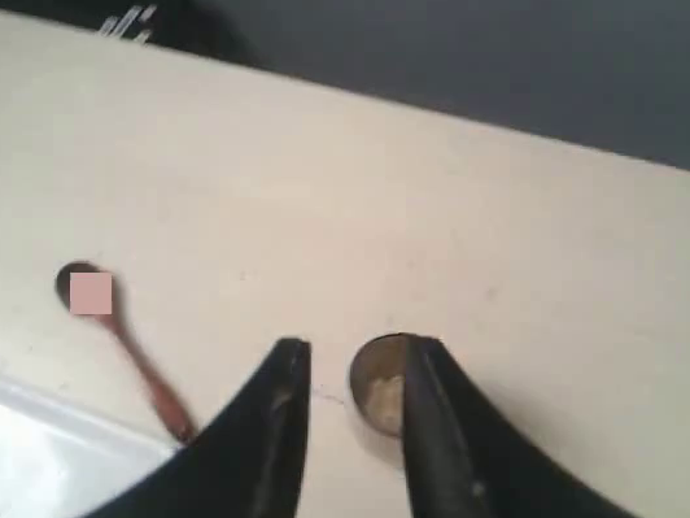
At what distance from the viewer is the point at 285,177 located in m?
0.589

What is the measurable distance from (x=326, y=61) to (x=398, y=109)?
16.79 inches

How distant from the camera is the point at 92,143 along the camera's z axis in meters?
0.632

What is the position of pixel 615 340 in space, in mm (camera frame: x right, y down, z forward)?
(201, 60, 478)

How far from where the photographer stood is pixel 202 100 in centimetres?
65.2

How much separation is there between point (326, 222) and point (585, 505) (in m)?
0.494

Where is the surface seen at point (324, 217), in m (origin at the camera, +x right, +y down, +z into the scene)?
(-0.018, -0.037, 0.561)

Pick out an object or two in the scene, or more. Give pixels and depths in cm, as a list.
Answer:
- cup (376, 382): 43.0 cm
- spoon (132, 348): 50.8 cm

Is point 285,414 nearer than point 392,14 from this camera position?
Yes

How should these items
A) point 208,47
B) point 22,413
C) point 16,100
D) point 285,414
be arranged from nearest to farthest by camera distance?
point 285,414
point 22,413
point 16,100
point 208,47

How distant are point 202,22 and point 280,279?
27.40 inches

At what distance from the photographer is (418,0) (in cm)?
82.1

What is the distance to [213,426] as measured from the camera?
8.7 cm

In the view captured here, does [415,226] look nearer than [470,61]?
Yes

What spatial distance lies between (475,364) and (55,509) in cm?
30.6

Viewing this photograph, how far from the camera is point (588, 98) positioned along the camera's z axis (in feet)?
2.762

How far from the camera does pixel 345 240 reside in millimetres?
546

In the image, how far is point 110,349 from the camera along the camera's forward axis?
1.675 ft
